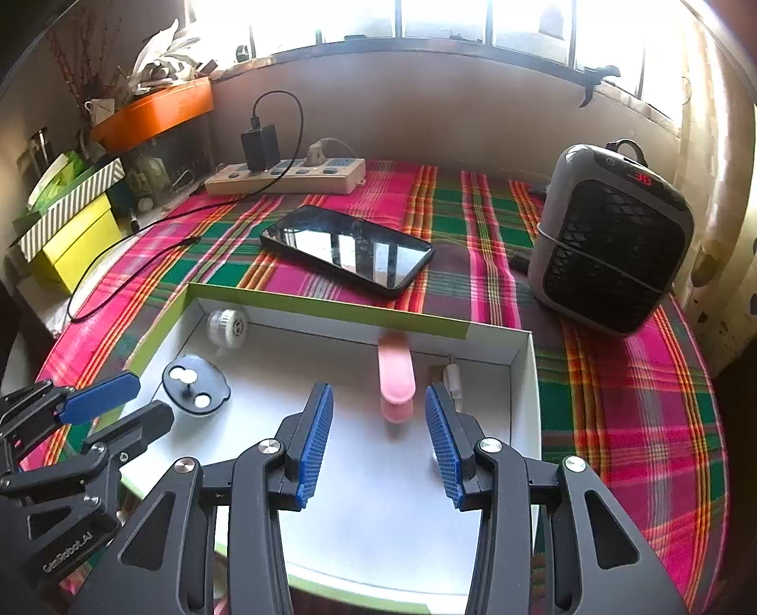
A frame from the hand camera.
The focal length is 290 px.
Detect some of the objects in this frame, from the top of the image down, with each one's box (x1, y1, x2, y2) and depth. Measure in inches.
black power adapter: [241, 112, 281, 172]; 13.5 in
white power strip: [205, 158, 366, 195]; 13.1 in
black smartphone: [260, 205, 434, 298]; 9.4 in
white shallow box: [122, 284, 541, 613]; 4.6 in
white plastic knob: [207, 309, 247, 349]; 6.8 in
pink plastic object: [378, 334, 415, 423]; 5.8 in
black oval plastic part: [162, 354, 231, 416]; 6.3 in
white plastic connector: [443, 357, 462, 412]; 6.2 in

